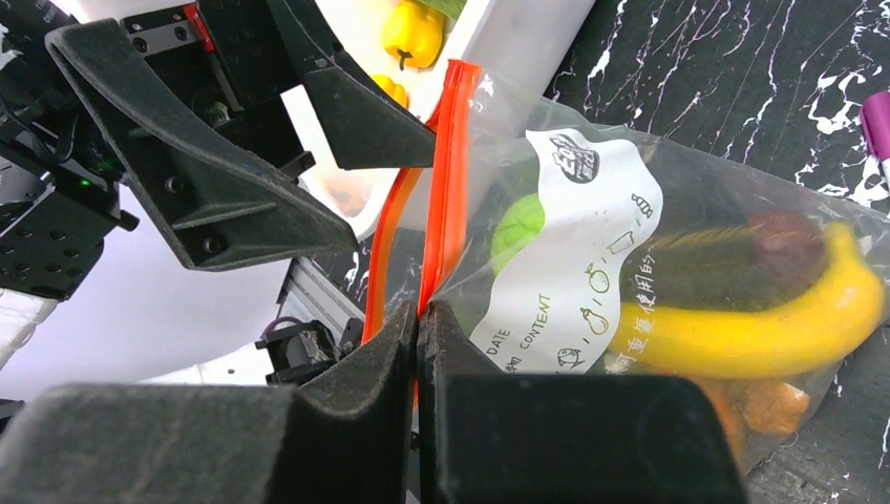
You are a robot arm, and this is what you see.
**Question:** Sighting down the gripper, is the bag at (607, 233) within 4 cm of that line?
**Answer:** no

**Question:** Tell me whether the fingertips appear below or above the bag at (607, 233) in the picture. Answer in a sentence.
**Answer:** The fingertips appear below the bag at (607, 233) in the picture.

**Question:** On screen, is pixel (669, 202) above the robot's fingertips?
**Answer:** Yes.

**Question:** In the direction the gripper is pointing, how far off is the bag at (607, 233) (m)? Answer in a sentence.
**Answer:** Moving straight along its axis, the tool tip reaches the level of the bag at (607, 233) after 0.03 m.

